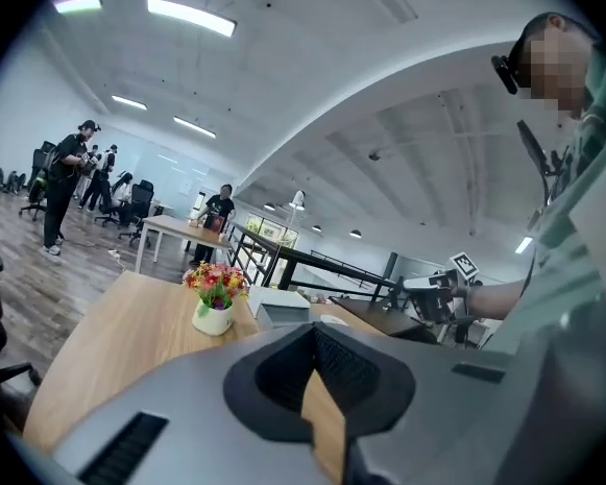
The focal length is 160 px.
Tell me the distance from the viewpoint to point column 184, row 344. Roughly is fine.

It's 28 centimeters away.

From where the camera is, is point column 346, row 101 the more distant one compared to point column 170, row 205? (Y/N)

N

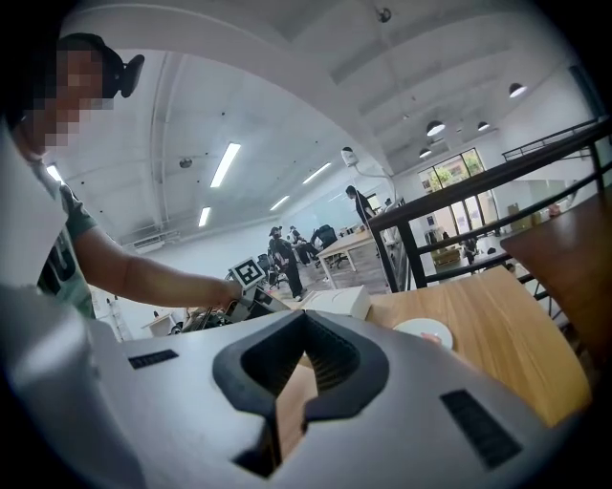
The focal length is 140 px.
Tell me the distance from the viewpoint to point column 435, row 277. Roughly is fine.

It's 60 centimeters away.

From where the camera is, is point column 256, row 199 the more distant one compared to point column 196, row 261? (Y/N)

Y

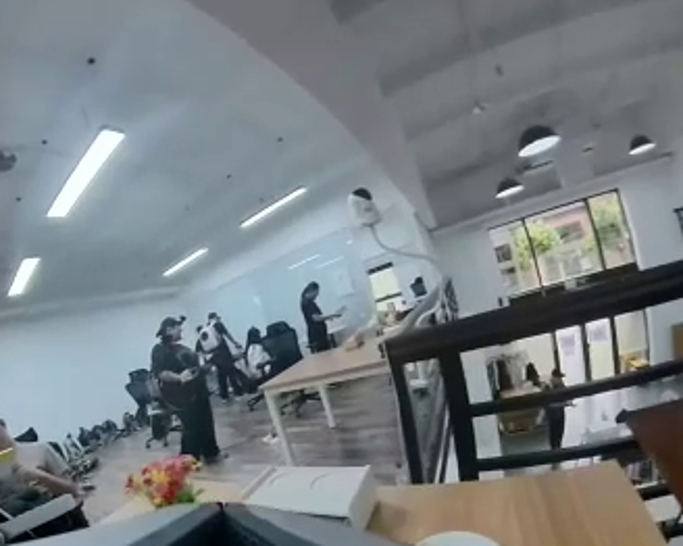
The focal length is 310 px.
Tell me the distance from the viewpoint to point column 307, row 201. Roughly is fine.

It's 604 centimeters away.

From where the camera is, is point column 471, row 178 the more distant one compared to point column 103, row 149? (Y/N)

Y

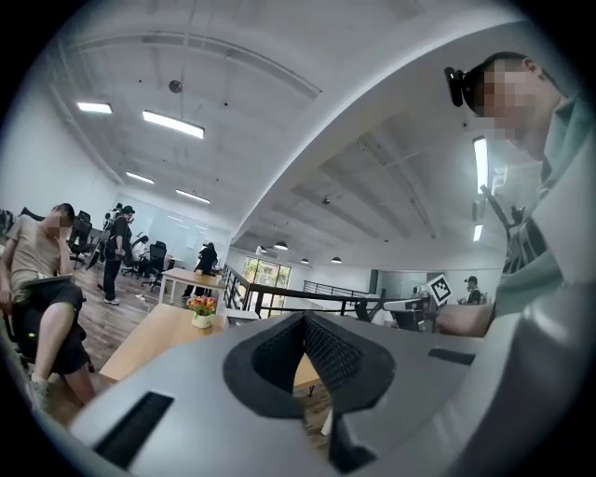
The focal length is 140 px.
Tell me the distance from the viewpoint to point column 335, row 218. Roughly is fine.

It's 544 centimeters away.

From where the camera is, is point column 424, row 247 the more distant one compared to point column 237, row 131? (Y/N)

Y

